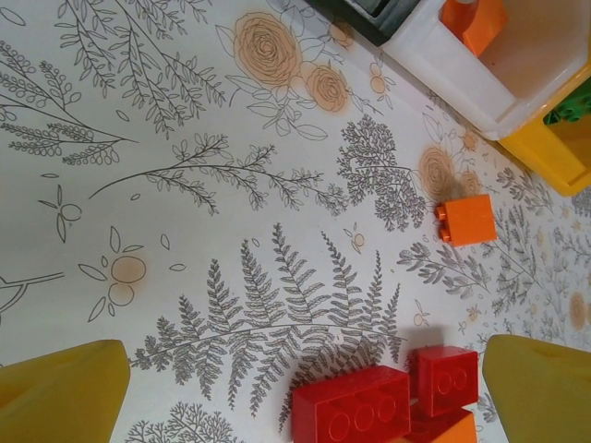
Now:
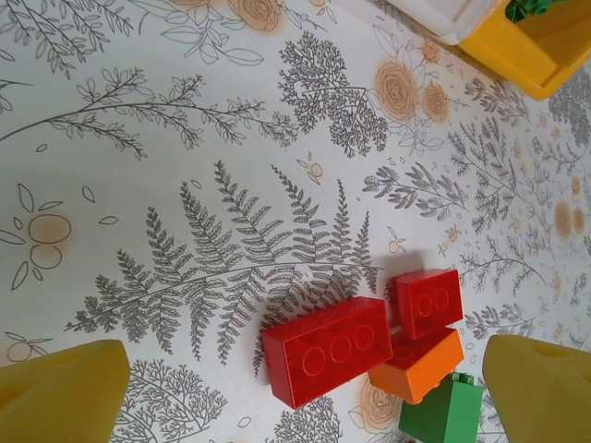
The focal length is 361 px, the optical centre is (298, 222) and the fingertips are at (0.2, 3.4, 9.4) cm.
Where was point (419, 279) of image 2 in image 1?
[441, 356]
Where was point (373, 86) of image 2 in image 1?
[417, 167]
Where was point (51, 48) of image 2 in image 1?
[158, 112]
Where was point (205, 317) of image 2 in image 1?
[244, 368]
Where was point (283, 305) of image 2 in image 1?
[313, 365]
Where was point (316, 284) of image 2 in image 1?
[345, 348]
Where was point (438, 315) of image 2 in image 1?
[455, 394]
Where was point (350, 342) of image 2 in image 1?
[373, 412]
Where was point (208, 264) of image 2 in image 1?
[254, 317]
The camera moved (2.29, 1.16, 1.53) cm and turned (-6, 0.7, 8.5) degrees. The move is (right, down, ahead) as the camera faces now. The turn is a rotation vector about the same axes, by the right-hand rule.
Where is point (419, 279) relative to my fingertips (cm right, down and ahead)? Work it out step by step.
In image 1: (441, 356)
Lens distortion: small
With the camera's turn undone = (441, 356) rotated by (6, -0.7, -8.5) degrees = (447, 293)
Disparity in x = 447 − 419 = 28 px
Pixels from centre = 447 − 298 = 149 px
Depth = (focal length × move right − pixels from centre × move ahead) / disparity = (361 × 2.29 − 149 × 1.53) / 28 = (826.69 − 227.97) / 28 = 598.72 / 28 = 21.4 cm
Right of the camera = (x − centre x) × depth / focal length = (419 − 298) × 21.4 / 361 = 7.2 cm
Down from the camera = (y − centre y) × depth / focal length = (279 − 222) × 21.4 / 361 = 3.4 cm
Offset = (right, down, depth) − fingertips = (7.2, 3.4, 21.4) − (0.2, 3.4, 9.4) = (7.0, 0.0, 12.0) cm
Between the fingers? no
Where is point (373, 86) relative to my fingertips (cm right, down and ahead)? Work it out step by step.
In image 1: (417, 167)
Lens distortion: small
With the camera's turn undone = (417, 167) rotated by (6, -0.7, -8.5) degrees = (403, 111)
Disparity in x = 403 − 373 = 30 px
Pixels from centre = 403 − 298 = 105 px
Depth = (focal length × move right − pixels from centre × move ahead) / disparity = (361 × 2.29 − 105 × 1.53) / 30 = (826.69 − 160.65) / 30 = 666.04 / 30 = 22.2 cm
Right of the camera = (x − centre x) × depth / focal length = (373 − 298) × 22.2 / 361 = 4.6 cm
Down from the camera = (y − centre y) × depth / focal length = (86 − 222) × 22.2 / 361 = -8.4 cm
Offset = (right, down, depth) − fingertips = (4.6, -8.4, 22.2) − (0.2, 3.4, 9.4) = (4.4, -11.8, 12.8) cm
Between the fingers? no
